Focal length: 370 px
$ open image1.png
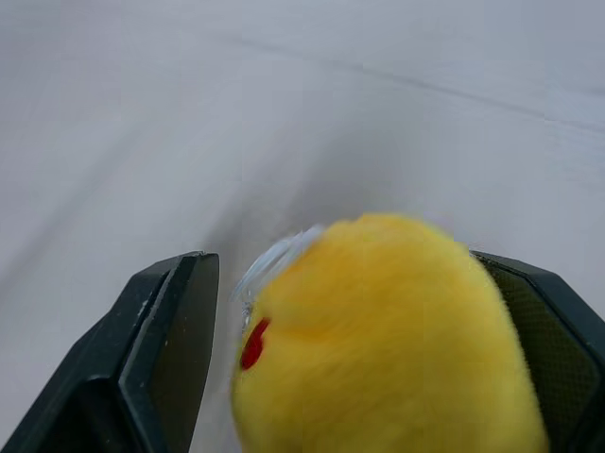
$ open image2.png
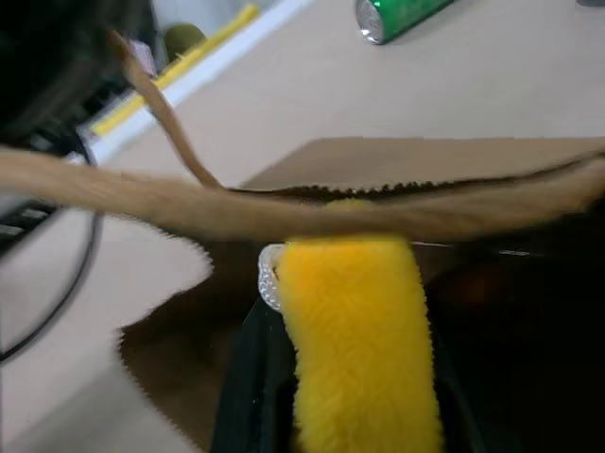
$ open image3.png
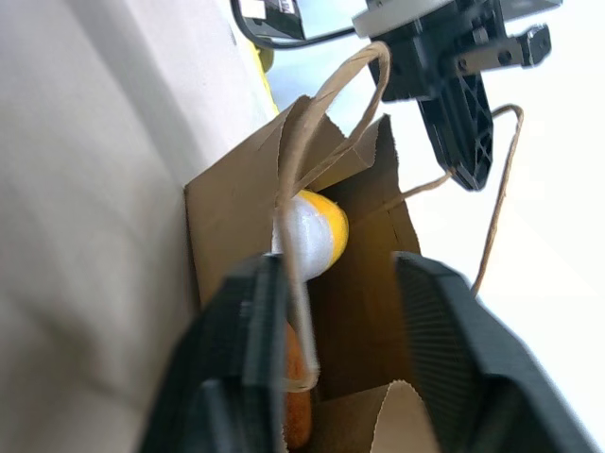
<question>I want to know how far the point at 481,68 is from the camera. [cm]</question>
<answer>15.1 cm or so.</answer>
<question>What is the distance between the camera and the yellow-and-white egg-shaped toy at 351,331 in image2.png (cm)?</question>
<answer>5.8 cm from the camera.</answer>
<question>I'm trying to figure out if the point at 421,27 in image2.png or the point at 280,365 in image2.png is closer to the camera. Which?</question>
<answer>The point at 280,365 in image2.png, I think.</answer>
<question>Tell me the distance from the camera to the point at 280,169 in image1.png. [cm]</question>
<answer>Approximately 13.7 cm.</answer>
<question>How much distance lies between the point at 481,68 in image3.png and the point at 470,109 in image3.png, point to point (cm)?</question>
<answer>My estimate is 2.5 cm.</answer>
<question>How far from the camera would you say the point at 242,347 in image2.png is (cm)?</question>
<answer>Maybe 7.1 cm.</answer>
